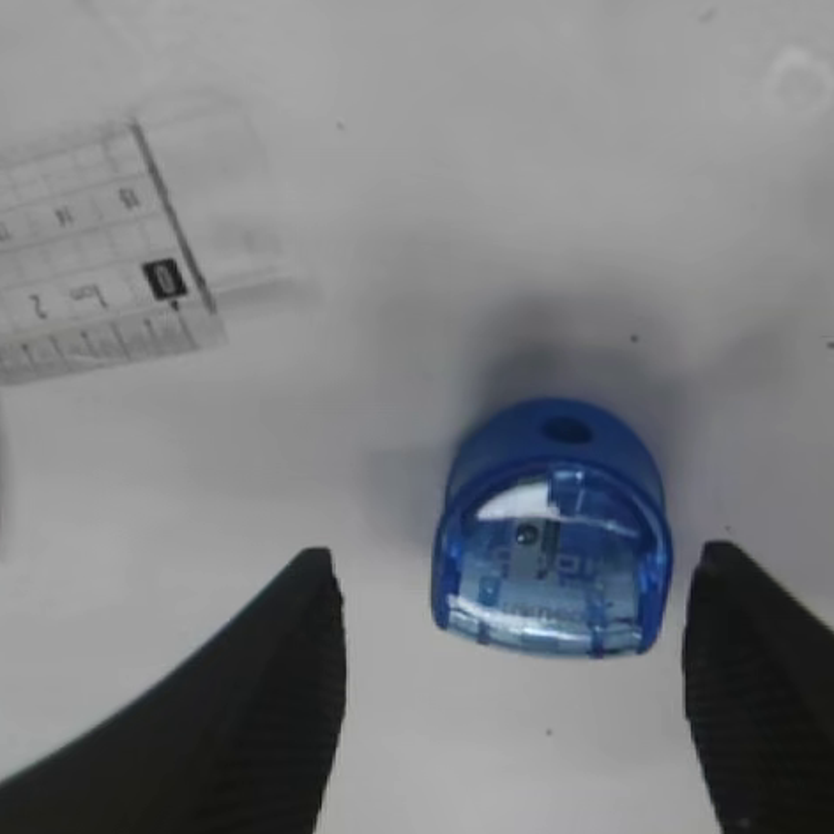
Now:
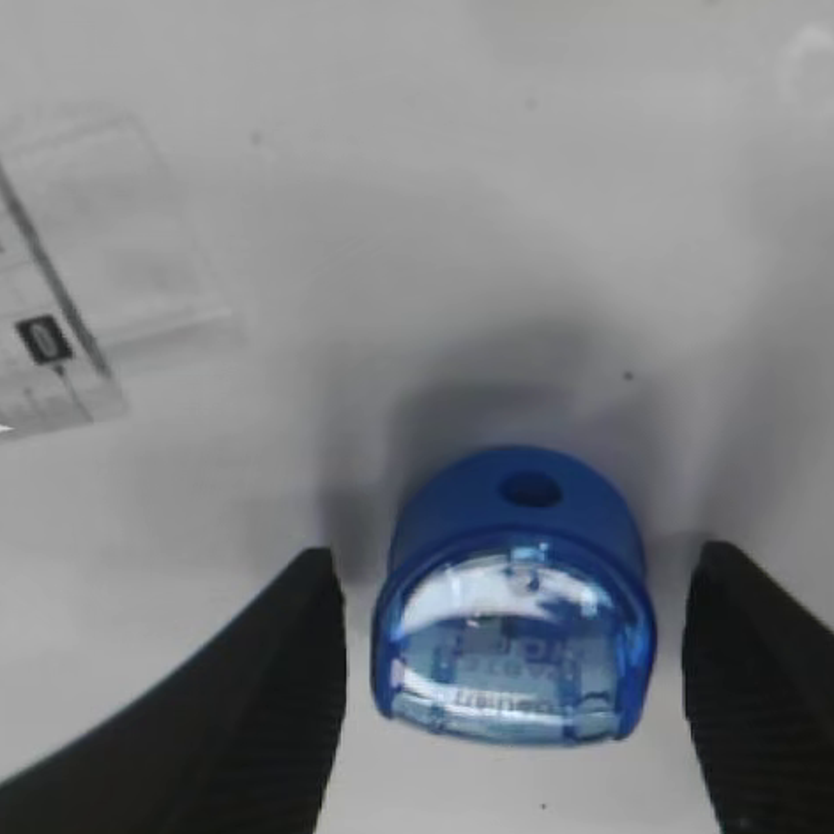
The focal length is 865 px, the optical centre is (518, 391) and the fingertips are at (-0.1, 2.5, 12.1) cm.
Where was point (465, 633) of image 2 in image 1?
[511, 551]
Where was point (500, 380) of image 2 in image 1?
[543, 340]
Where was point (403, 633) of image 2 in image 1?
[460, 550]
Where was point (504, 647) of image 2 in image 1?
[544, 563]
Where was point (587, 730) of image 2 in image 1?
[613, 643]
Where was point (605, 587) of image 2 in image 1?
[630, 512]
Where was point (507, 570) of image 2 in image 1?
[548, 494]
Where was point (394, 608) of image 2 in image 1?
[454, 527]
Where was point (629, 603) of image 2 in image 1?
[651, 527]
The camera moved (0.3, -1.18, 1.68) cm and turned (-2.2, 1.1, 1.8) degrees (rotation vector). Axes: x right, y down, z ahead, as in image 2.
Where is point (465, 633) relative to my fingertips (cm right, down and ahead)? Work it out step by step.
Same point in image 1: (511, 551)
Lens distortion: small
With the camera's turn undone = (511, 551) rotated by (2.2, -1.1, -1.8) degrees = (499, 517)
Disparity in y = 517 − 633 = -116 px
Pixels from centre = 517 − 391 = 126 px
Depth = (focal length × move down − pixels from centre × move ahead) ÷ disparity = (865 × (-1.18) − 126 × 1.68) ÷ (-116) = (-1020.7 − 211.68) ÷ (-116) = -1232.38 ÷ (-116) = 10.6 cm
Right of the camera = (x − centre x) × depth ÷ focal length = (465 − 518) × 10.6 ÷ 865 = -0.6 cm
Down from the camera = (y − centre y) × depth ÷ focal length = (633 − 391) × 10.6 ÷ 865 = 3.0 cm
From the fingertips = (right, down, depth) − fingertips = (-0.6, 3.0, 10.6) − (-0.1, 2.5, 12.1) = (-0.5, 0.5, -1.5) cm
Between the fingers? yes
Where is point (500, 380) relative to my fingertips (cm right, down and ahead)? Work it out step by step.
Same point in image 1: (543, 340)
Lens distortion: small
With the camera's turn undone = (543, 340) rotated by (2.2, -1.1, -1.8) degrees = (524, 306)
Disparity in y = 306 − 380 = -74 px
Pixels from centre = 306 − 391 = -85 px
Depth = (focal length × move down − pixels from centre × move ahead) ÷ disparity = (865 × (-1.18) − (-85) × 1.68) ÷ (-74) = (-1020.7 − (-142.8)) ÷ (-74) = -877.9 ÷ (-74) = 11.9 cm
Right of the camera = (x − centre x) × depth ÷ focal length = (500 − 518) × 11.9 ÷ 865 = -0.2 cm
Down from the camera = (y − centre y) × depth ÷ focal length = (380 − 391) × 11.9 ÷ 865 = -0.2 cm
From the fingertips = (right, down, depth) − fingertips = (-0.2, -0.2, 11.9) − (-0.1, 2.5, 12.1) = (-0.1, -2.7, -0.2) cm
Between the fingers? no
